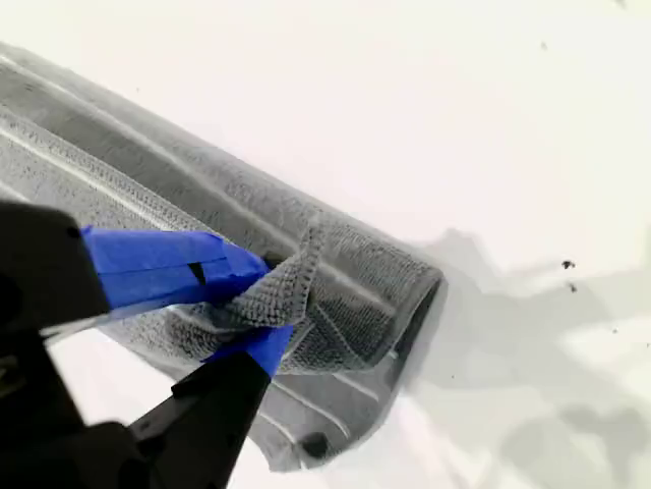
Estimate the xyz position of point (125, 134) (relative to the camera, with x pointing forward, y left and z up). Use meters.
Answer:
(0.206, 0.091, 0.048)

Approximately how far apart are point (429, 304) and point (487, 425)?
62 millimetres

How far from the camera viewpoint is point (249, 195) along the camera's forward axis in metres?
0.192

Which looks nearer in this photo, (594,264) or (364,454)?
(594,264)

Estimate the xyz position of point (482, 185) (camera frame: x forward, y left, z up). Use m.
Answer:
(0.175, -0.058, 0.022)

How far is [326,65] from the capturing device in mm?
182

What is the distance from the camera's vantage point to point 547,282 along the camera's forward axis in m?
0.177

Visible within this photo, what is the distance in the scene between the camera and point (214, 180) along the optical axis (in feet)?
0.640

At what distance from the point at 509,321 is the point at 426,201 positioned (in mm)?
59

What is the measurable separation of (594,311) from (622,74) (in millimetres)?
84

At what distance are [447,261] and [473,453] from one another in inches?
3.72

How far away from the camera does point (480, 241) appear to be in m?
0.182

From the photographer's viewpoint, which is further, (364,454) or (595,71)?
(364,454)

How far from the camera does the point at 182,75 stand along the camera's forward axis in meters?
0.206

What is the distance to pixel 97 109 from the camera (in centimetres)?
21.4

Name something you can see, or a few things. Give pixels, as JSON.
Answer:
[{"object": "towel", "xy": [337, 275]}]

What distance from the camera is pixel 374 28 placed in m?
0.170
